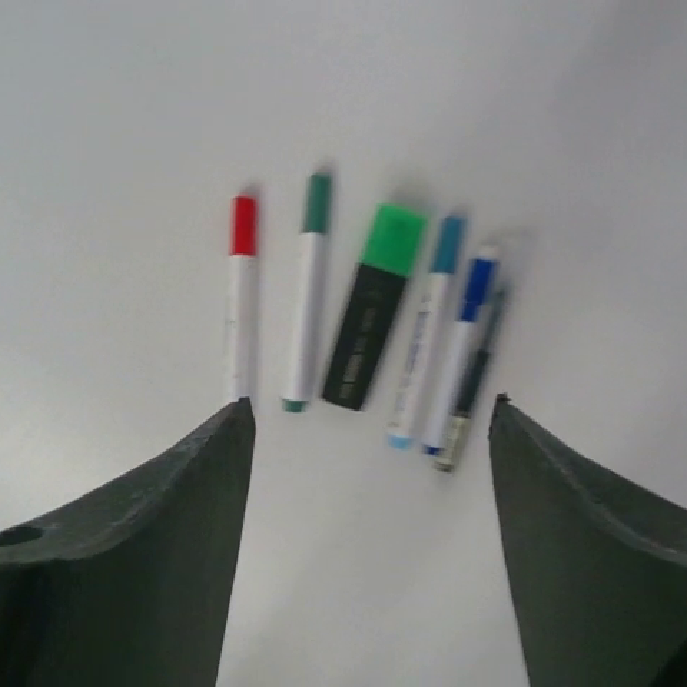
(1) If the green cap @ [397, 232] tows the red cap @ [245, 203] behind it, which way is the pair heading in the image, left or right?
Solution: right
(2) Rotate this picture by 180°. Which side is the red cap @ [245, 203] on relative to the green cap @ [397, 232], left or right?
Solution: right
